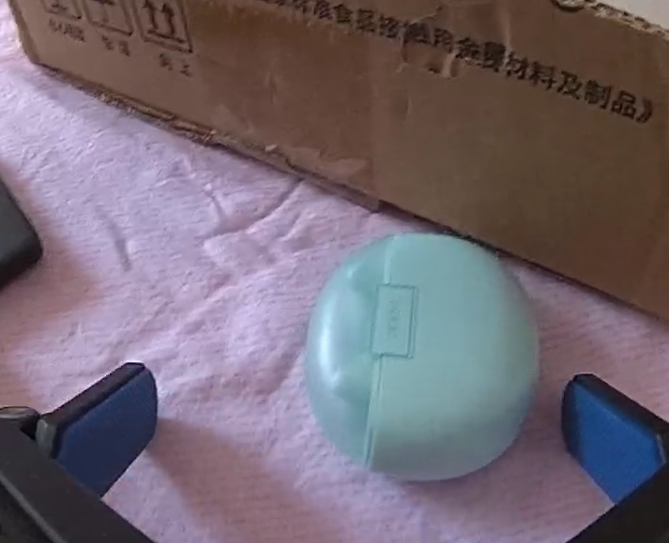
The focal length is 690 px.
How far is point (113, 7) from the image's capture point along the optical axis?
0.186 meters

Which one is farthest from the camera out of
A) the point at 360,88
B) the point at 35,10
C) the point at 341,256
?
the point at 35,10

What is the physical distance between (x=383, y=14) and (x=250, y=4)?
37 mm

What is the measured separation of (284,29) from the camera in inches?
6.16

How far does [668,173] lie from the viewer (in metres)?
0.127

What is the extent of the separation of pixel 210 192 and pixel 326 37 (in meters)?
0.066

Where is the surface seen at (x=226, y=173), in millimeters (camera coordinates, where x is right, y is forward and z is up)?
(-32, 204, 28)

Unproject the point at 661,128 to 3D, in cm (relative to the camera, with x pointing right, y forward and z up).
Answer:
(6.2, 12.1, 2.7)

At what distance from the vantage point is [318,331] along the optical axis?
133mm

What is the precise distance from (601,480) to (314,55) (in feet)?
0.366

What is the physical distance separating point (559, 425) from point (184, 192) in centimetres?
12.1

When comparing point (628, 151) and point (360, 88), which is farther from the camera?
point (360, 88)

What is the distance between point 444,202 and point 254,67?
0.194 feet

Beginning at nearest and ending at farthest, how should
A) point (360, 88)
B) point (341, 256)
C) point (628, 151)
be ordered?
point (628, 151)
point (360, 88)
point (341, 256)

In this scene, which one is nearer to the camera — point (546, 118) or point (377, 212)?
point (546, 118)

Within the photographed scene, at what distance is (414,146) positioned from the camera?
0.163m

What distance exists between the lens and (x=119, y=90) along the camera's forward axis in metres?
0.218

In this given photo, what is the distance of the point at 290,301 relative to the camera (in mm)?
178

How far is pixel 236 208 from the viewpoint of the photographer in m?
0.195

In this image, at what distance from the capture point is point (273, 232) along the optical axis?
7.50 inches

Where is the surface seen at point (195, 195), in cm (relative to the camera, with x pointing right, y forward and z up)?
(-4.0, 20.0, 2.2)

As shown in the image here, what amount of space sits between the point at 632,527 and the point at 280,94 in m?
0.139
